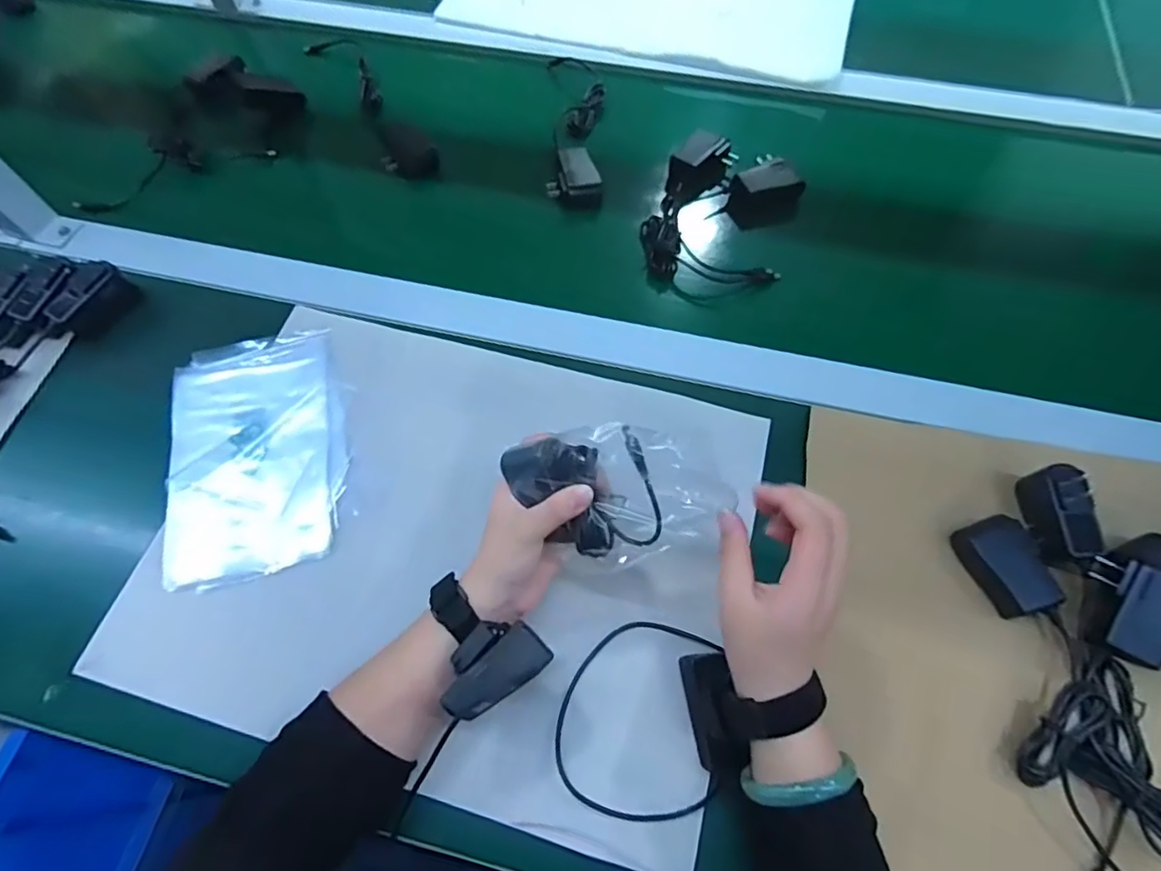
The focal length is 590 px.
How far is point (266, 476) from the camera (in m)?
0.518
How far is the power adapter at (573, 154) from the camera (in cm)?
70.4
